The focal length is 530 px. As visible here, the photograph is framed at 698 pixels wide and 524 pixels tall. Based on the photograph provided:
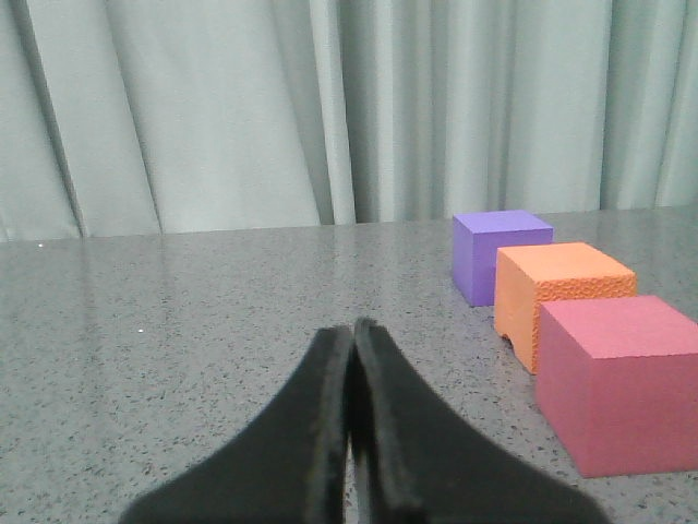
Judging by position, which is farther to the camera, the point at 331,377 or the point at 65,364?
the point at 65,364

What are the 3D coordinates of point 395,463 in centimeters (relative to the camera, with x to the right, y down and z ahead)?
(0.6, 2.8, 6.7)

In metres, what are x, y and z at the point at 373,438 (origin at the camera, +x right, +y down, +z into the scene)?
(0.004, 0.030, 0.080)

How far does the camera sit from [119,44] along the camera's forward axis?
0.61 m

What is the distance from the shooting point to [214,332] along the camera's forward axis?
0.39m

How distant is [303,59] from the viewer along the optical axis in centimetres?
62.7

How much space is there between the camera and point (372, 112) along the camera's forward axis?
652 mm

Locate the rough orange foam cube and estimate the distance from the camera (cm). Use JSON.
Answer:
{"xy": [562, 269], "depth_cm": 31.6}

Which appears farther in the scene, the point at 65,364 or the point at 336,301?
the point at 336,301

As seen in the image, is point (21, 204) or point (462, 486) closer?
point (462, 486)

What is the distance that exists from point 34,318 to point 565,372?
15.75 inches

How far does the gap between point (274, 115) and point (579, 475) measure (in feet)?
1.65

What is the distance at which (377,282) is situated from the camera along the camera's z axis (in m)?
0.47

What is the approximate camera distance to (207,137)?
2.090 feet

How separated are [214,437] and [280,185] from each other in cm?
41.7

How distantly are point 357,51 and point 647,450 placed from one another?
1.704 feet

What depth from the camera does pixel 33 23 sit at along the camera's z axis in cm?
57.9

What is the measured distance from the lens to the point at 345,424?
0.314ft
